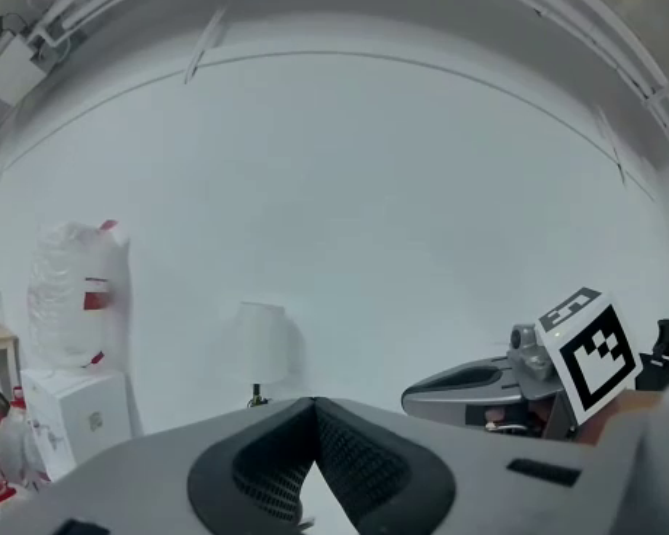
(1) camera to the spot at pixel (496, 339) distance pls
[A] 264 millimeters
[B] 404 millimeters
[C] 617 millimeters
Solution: C
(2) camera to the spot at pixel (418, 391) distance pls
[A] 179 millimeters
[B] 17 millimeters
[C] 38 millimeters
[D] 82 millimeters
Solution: A
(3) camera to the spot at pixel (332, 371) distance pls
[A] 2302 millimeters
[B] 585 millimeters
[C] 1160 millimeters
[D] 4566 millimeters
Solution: B
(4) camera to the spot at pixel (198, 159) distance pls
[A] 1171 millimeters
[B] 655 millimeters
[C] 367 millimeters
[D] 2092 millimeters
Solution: B
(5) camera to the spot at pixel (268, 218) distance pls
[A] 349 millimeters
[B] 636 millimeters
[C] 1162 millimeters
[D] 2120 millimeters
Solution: B
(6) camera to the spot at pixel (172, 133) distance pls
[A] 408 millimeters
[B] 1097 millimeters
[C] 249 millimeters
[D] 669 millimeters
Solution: D
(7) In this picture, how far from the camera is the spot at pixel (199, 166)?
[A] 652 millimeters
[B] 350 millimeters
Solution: A
